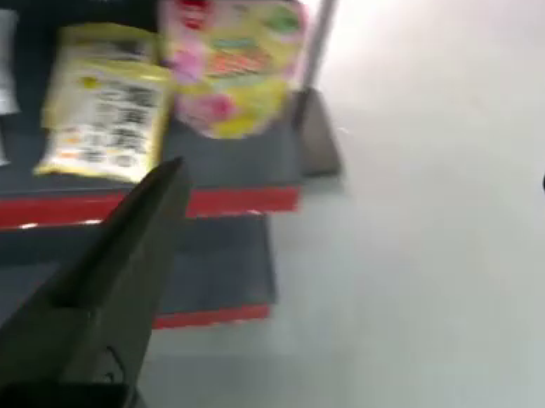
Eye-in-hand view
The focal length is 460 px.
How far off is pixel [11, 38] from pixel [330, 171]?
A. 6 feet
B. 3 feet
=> B. 3 feet
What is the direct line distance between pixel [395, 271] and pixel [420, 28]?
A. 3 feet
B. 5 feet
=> A. 3 feet
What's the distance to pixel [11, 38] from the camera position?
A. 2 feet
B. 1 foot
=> A. 2 feet
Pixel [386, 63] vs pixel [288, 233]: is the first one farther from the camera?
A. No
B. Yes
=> B. Yes
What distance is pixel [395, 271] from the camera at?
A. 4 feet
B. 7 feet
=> A. 4 feet
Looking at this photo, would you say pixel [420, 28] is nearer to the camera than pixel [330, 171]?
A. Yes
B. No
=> B. No
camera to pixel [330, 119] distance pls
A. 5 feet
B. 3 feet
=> A. 5 feet
